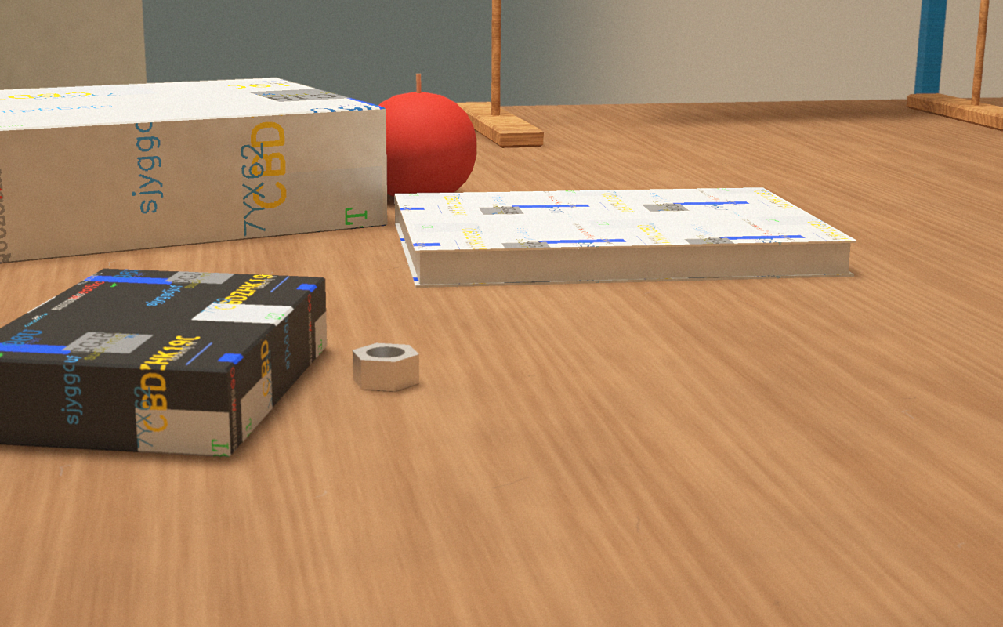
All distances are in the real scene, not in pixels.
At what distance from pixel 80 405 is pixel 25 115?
294 millimetres

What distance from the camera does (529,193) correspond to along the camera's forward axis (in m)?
0.706

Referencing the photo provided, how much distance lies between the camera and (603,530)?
0.351 m

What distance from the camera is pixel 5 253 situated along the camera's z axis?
620 millimetres

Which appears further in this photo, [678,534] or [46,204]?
[46,204]

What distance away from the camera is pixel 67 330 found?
426mm

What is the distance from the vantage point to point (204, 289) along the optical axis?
1.560 ft

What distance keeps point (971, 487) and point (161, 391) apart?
0.221m

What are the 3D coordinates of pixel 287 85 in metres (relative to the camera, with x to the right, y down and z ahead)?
(-0.118, -0.125, 0.782)

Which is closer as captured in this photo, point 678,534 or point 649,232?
point 678,534

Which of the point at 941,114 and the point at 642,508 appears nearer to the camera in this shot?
the point at 642,508

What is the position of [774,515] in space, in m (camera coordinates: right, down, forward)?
(0.069, 0.051, 0.361)

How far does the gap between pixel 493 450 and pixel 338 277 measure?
0.703 feet

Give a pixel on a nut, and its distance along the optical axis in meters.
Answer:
[385, 367], 0.452 meters

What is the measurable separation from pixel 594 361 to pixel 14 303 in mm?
233

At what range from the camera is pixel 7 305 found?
55.4 cm

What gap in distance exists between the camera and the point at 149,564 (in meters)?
0.331

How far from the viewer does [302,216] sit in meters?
0.683
